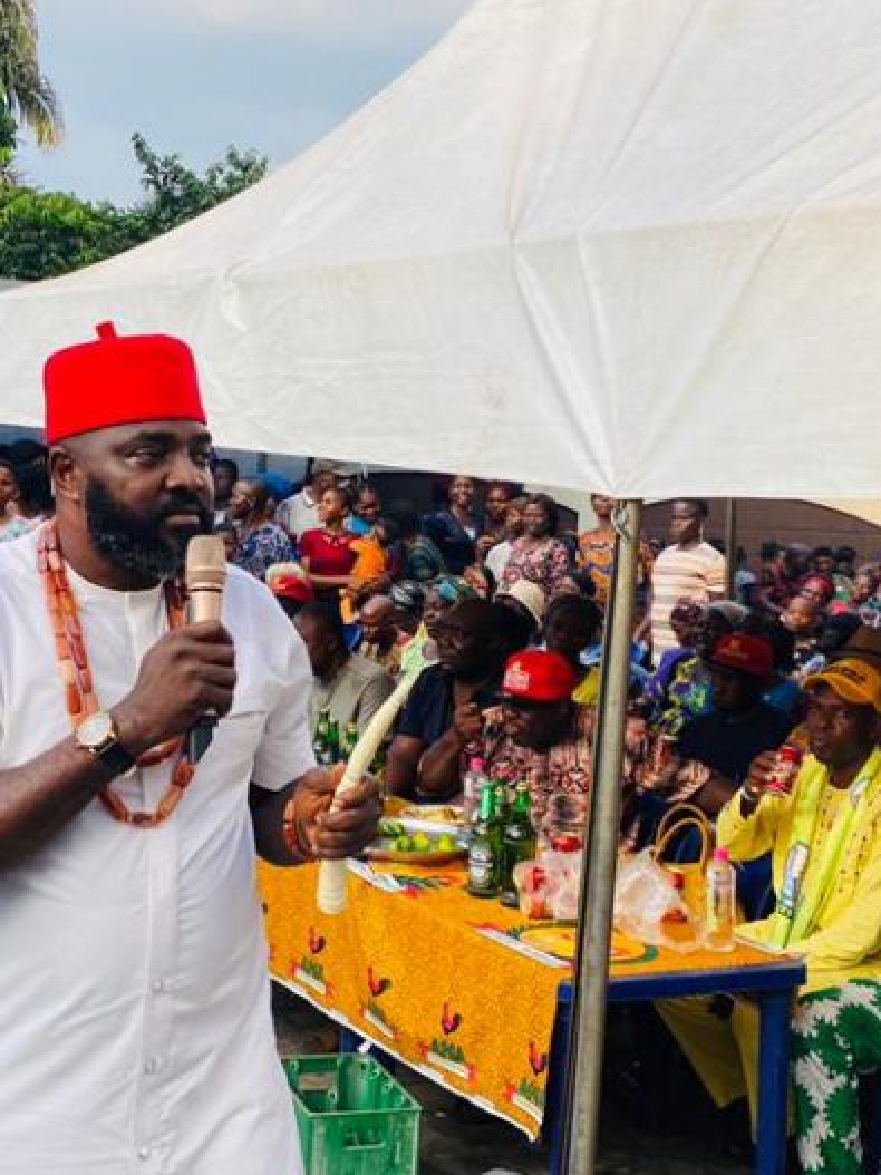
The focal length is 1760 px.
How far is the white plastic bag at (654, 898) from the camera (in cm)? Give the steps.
Edges: (648, 851), (648, 945)
Physical size ≈ 24.4 cm
Apparent size = 945 − 851 = 94 px
Depth = focal length × physical size / apparent size = 1760 × 24.4 / 94 = 456.9 cm
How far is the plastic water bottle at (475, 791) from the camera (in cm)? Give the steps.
Edges: (476, 755), (469, 826)
Physical size ≈ 21.8 cm
Apparent size = √((476 − 469)² + (826 − 755)²) = 71 px
Depth = focal length × physical size / apparent size = 1760 × 21.8 / 71 = 540.4 cm
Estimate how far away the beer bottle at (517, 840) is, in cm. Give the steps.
Edges: (515, 782), (515, 897)
Physical size ≈ 32.2 cm
Apparent size = 897 − 782 = 115 px
Depth = focal length × physical size / apparent size = 1760 × 32.2 / 115 = 492.8 cm
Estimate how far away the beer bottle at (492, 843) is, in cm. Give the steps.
Edges: (496, 776), (494, 897)
Physical size ≈ 33.9 cm
Apparent size = √((496 − 494)² + (897 − 776)²) = 121 px
Depth = focal length × physical size / apparent size = 1760 × 33.9 / 121 = 493.1 cm
